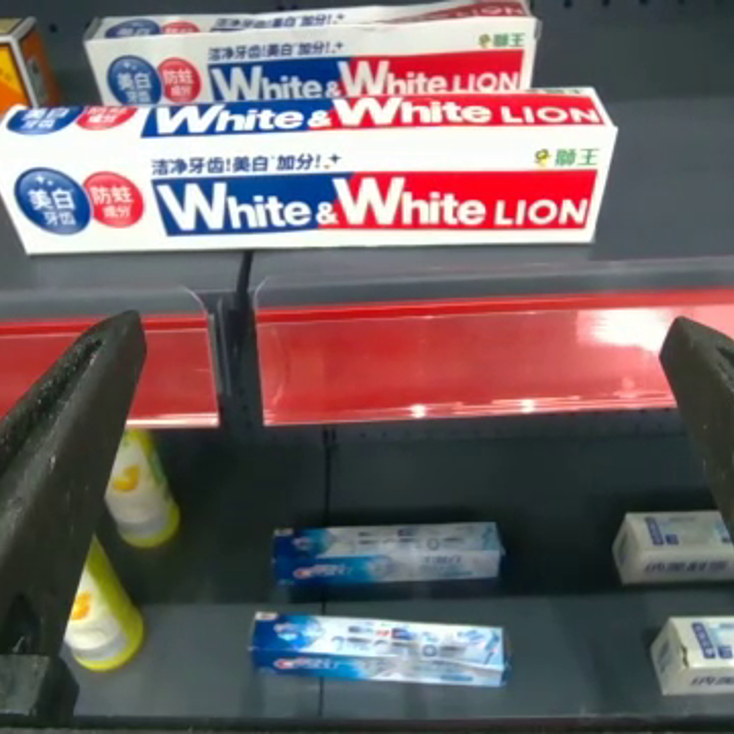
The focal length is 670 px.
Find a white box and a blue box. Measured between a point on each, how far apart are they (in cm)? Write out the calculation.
White box: at (710, 651), depth ~ 50.4 cm
Blue box: at (306, 645), depth ~ 53.1 cm
Difference in the image plane ~ 30.9 cm
Depth difference = 53.1 - 50.4 = 2.7 cm
Straight-line distance = sqrt(difference in the image plane**2 + depth difference**2) = sqrt(30.9**2 + 2.7**2) = 31.0 cm
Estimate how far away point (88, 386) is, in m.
0.106
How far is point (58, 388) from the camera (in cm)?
10.5
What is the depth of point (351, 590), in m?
0.595
